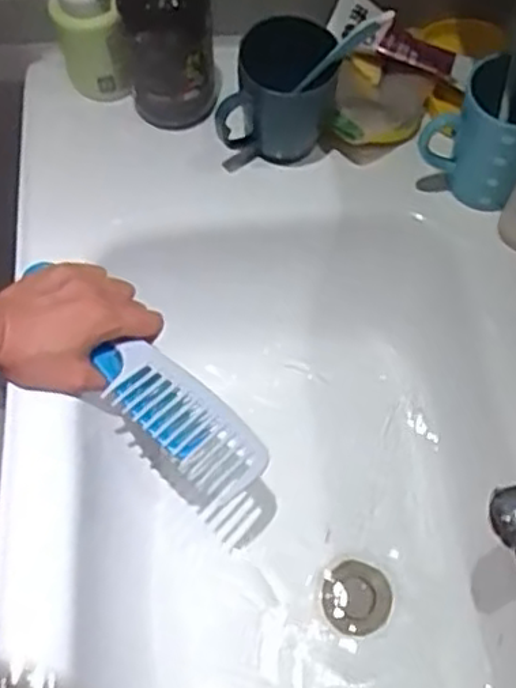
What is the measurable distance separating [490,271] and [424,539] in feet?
0.794

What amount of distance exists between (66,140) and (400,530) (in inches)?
18.92

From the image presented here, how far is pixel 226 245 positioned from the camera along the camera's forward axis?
75.8 cm

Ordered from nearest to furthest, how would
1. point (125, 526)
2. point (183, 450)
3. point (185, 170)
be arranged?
1. point (183, 450)
2. point (125, 526)
3. point (185, 170)

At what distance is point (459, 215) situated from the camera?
699 mm

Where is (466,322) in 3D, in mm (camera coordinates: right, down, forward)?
(188, -19, 710)

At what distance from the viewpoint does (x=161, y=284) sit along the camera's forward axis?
0.779 metres

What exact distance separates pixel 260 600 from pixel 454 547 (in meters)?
0.171

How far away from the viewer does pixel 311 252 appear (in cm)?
74.6

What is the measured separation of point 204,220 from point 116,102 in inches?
5.27

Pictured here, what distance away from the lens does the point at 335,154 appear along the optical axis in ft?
2.373

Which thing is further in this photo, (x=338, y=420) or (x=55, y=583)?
(x=338, y=420)

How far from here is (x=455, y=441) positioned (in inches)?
28.03

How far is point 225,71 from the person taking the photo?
0.783 meters

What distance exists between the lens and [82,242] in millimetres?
790

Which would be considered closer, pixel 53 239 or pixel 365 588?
pixel 365 588

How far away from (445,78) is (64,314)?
1.306 feet

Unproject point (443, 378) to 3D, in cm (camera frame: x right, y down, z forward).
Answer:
(16.9, 3.2, 72.2)

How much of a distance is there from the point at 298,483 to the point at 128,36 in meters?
0.412

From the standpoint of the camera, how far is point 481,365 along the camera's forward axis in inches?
27.79

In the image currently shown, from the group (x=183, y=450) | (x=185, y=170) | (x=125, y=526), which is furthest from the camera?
(x=185, y=170)

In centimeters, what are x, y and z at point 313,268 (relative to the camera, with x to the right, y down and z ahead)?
(5.3, -7.1, 74.9)
